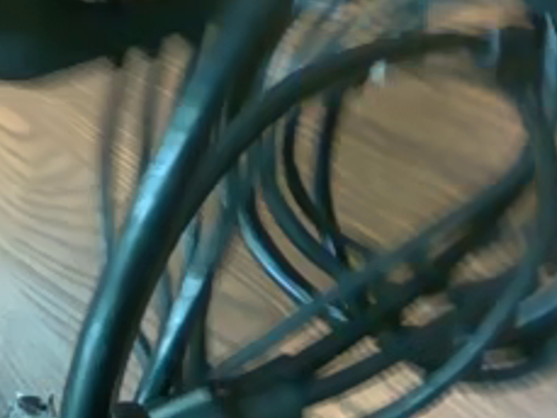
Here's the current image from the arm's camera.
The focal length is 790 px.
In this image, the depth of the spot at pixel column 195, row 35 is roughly 0.147 m.
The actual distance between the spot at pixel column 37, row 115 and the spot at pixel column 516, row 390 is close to 0.365 m.
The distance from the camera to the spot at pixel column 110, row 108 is 0.475 m.
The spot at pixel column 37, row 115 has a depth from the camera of 0.528 m.
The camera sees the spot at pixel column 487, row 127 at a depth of 0.313 m.
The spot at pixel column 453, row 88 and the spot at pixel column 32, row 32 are 0.225 m apart.
